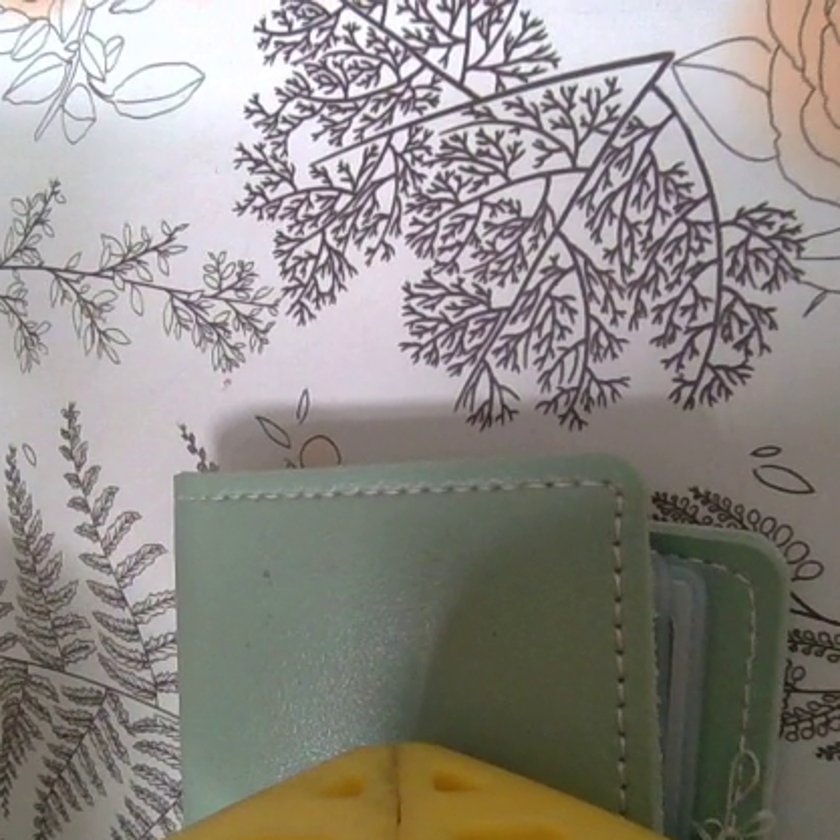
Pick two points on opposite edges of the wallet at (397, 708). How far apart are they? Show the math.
Physical span ≈ 7.9 cm
Endpoints: (180, 712), (779, 702)
Span in pixels = √((779 − 180)² + (712 − 702)²) = 599 px
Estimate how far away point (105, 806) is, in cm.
14.8
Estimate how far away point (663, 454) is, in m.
0.092
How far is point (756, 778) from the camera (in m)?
0.087
